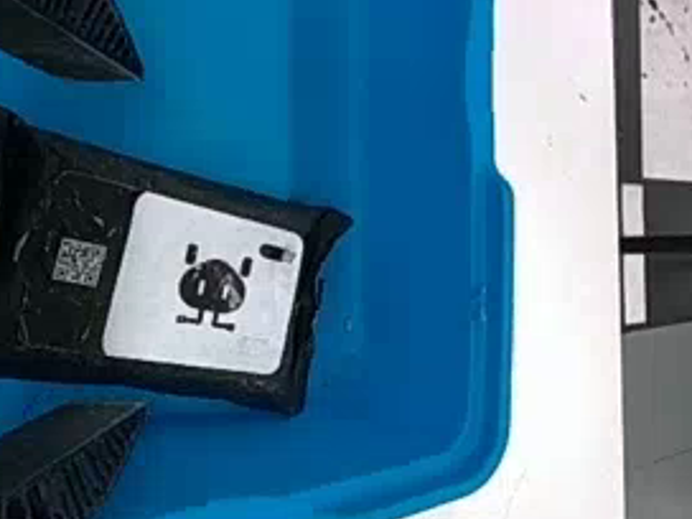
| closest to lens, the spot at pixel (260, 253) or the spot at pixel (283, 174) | the spot at pixel (260, 253) |
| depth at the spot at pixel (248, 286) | 209 millimetres |
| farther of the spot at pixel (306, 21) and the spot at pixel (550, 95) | the spot at pixel (550, 95) |
